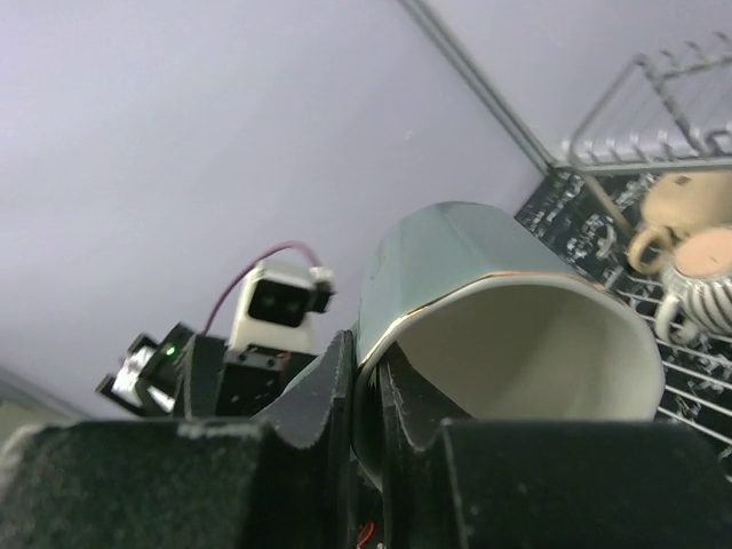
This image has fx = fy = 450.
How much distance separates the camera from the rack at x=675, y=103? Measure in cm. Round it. 56
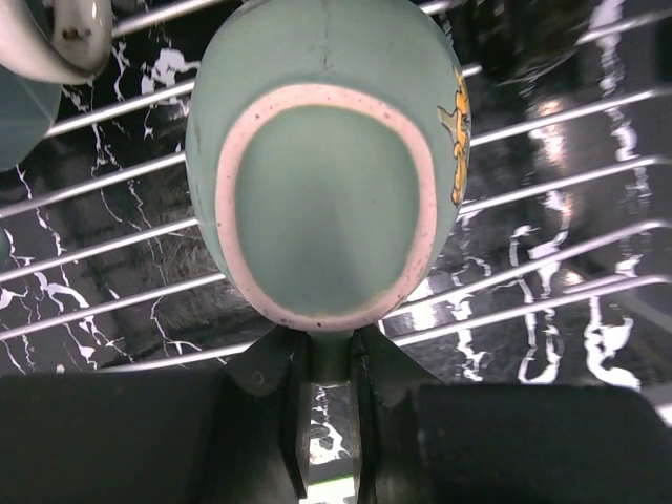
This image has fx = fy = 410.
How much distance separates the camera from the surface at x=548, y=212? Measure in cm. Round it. 20
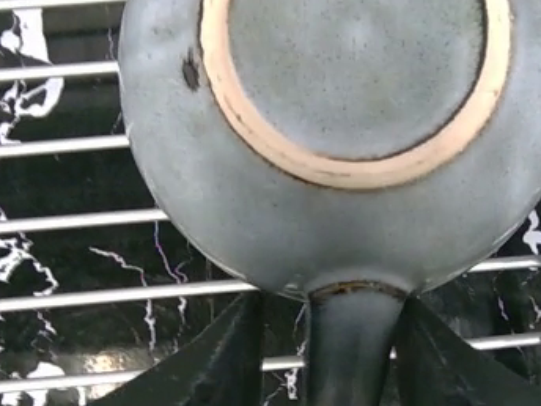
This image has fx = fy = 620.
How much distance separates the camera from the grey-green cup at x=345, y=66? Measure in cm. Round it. 11
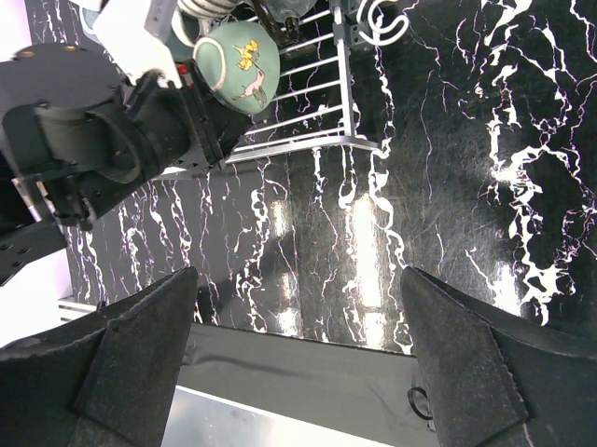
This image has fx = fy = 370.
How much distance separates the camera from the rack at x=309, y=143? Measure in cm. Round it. 33
